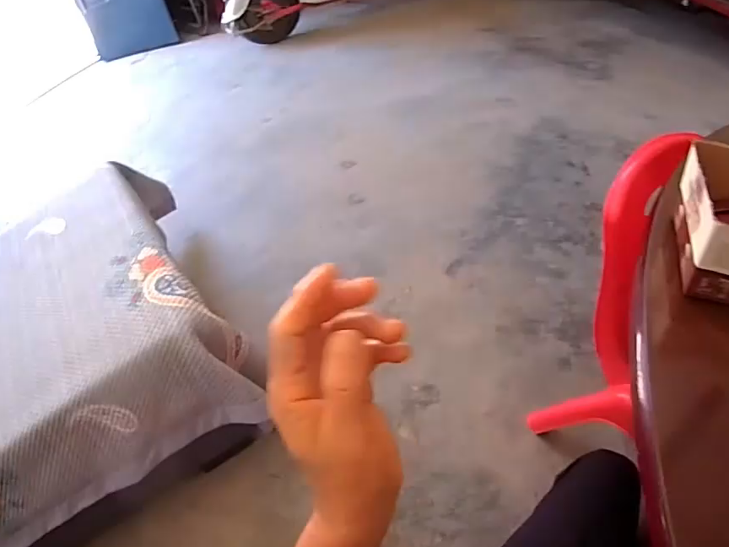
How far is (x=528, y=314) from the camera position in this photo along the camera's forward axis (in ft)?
3.865

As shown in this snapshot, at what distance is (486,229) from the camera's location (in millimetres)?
1386

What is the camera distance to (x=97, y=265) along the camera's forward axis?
963 mm

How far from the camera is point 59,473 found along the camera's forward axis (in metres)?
0.804

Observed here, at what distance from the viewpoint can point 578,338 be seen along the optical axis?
1117 mm

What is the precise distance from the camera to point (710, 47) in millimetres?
1961

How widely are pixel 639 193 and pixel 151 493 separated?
1166 mm

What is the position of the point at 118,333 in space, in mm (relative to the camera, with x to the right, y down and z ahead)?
(-434, 96, 834)

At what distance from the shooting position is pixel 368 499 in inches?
9.64

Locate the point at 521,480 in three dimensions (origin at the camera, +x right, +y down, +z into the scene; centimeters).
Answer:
(30.8, 38.7, 89.9)

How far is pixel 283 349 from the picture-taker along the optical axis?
254 millimetres

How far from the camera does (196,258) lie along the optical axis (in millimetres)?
1446

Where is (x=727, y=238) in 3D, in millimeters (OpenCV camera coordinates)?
(340, -47, 396)
